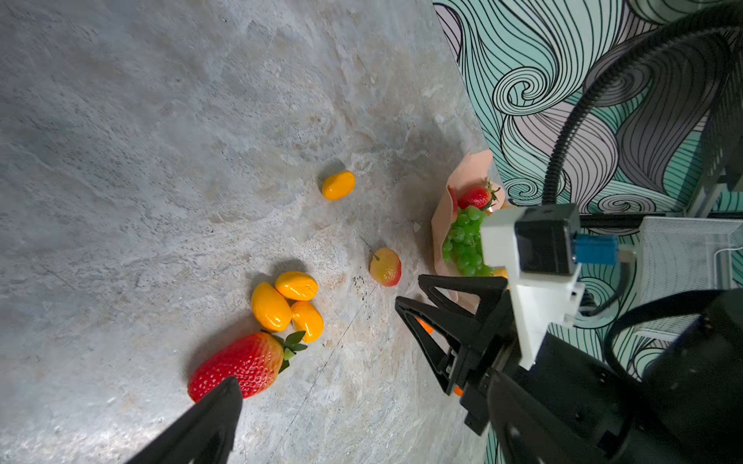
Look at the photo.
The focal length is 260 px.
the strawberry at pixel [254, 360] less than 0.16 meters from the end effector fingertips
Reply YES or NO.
YES.
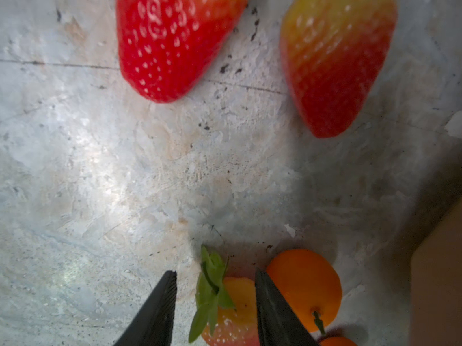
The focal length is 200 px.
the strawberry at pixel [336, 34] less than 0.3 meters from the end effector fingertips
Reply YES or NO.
YES.
